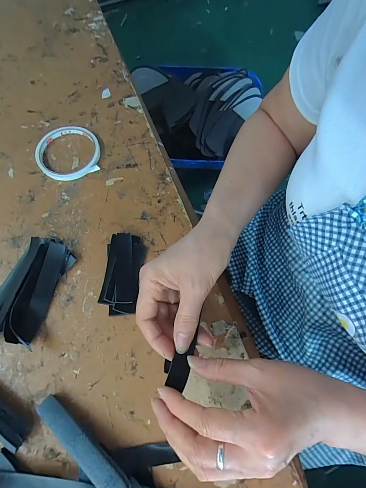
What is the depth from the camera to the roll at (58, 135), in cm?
37.6
